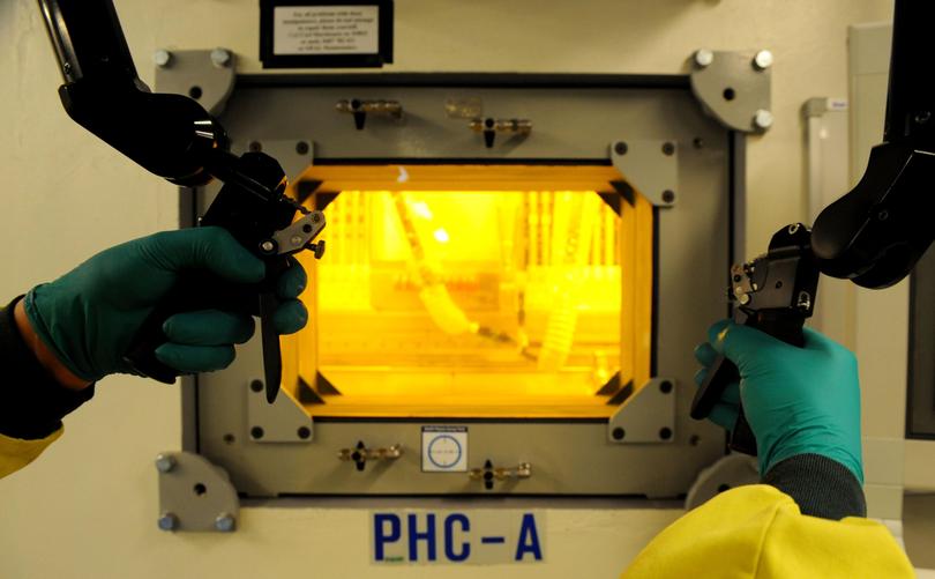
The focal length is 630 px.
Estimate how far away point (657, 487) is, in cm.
60.0
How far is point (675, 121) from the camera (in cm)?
59.6
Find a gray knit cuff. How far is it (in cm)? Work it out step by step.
Location: (818, 487)
Endpoints: (772, 467), (866, 505)
Size in the image = sqrt((866 - 772)^2 + (505 - 467)^2) = 101 px
Physical size: about 6.4 cm
Distance = focal length * physical size / size in the image = 630 * 6.4 / 101 = 39.9 cm
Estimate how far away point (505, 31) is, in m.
0.57
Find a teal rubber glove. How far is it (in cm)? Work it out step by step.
Location: (135, 290)
Endpoints: (29, 320), (304, 283)
Size in the image = sqrt((304 - 29)^2 + (320 - 283)^2) = 277 px
Physical size: about 19.6 cm
Distance = focal length * physical size / size in the image = 630 * 19.6 / 277 = 44.6 cm
